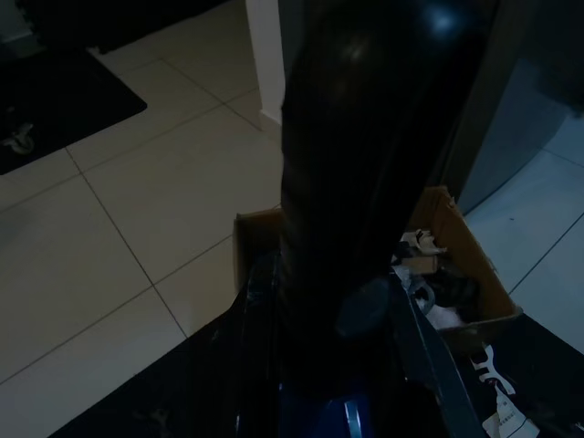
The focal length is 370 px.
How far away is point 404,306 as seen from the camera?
7.1 cm

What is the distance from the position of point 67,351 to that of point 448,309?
0.818m

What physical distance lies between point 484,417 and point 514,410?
52mm

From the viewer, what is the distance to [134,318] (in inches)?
33.41

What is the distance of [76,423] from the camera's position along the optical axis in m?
0.723

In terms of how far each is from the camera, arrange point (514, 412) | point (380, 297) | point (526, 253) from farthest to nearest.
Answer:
1. point (526, 253)
2. point (514, 412)
3. point (380, 297)

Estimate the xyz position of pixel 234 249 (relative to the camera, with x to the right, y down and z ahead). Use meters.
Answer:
(-0.107, 0.054, 0.671)

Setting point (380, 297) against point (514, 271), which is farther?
point (514, 271)

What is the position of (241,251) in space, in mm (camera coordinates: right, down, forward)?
(-96, 58, 680)

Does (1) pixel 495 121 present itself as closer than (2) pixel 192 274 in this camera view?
Yes

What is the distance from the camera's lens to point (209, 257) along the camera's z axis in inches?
37.41

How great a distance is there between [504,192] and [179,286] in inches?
34.21

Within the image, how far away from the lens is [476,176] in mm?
770

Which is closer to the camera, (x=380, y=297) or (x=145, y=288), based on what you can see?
(x=380, y=297)

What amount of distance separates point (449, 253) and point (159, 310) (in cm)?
66.6

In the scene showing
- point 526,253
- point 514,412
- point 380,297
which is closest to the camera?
point 380,297

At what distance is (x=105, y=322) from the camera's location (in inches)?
33.27

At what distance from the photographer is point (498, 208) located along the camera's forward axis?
36.28 inches

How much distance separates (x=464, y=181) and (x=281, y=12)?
553mm

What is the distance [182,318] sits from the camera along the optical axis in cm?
84.4

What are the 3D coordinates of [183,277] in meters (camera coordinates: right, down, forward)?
(-0.274, 0.144, 0.913)

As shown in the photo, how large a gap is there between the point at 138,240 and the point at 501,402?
90.2 centimetres

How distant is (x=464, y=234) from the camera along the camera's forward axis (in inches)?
27.78
